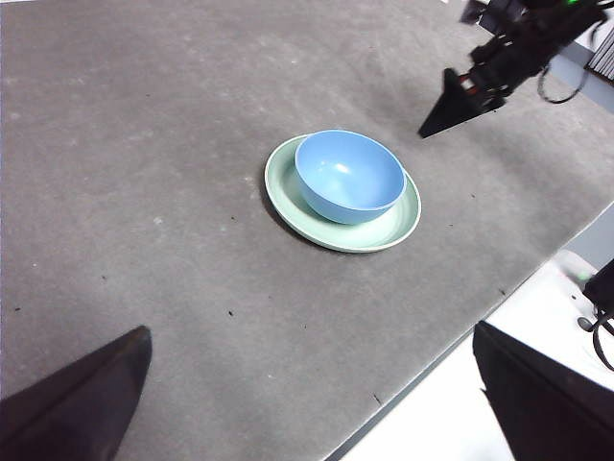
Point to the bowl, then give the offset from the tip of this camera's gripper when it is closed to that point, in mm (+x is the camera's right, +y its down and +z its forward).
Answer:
(347, 177), offset (43, -100, 447)

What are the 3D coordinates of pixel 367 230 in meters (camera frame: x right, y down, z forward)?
(0.065, -0.001, 0.527)

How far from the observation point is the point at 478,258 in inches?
21.55

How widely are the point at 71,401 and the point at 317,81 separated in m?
0.696

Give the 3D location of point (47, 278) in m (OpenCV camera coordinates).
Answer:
(-0.244, 0.043, 0.400)

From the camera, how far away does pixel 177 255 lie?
44.6 centimetres

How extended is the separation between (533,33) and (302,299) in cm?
38.0

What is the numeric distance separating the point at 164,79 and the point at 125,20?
163 millimetres

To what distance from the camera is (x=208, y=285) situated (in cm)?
43.4

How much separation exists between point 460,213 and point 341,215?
19.7 centimetres

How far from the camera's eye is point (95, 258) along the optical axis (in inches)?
16.66

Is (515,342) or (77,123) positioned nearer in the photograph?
(515,342)

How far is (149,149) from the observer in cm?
53.2

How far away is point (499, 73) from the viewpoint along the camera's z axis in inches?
20.20

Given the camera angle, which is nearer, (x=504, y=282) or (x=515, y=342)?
(x=515, y=342)

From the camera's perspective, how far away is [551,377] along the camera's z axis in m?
0.089

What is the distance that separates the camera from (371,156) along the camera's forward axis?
558mm

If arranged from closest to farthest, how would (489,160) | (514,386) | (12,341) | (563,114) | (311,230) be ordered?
(514,386) → (12,341) → (311,230) → (489,160) → (563,114)
